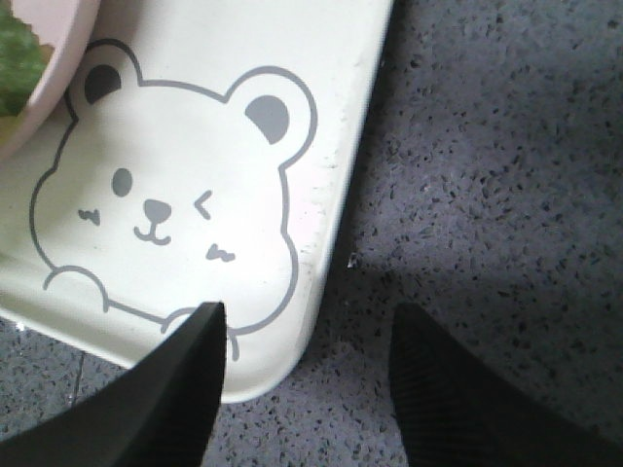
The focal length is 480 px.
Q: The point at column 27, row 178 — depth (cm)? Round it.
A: 19 cm.
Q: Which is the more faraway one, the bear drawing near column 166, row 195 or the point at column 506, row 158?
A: It's the bear drawing near column 166, row 195.
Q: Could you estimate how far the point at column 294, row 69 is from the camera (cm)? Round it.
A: About 16 cm.
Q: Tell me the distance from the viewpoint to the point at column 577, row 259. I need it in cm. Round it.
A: 14 cm or so.
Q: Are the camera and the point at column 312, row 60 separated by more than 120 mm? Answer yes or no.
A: yes
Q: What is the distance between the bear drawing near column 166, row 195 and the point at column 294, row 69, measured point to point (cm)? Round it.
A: Around 6 cm.
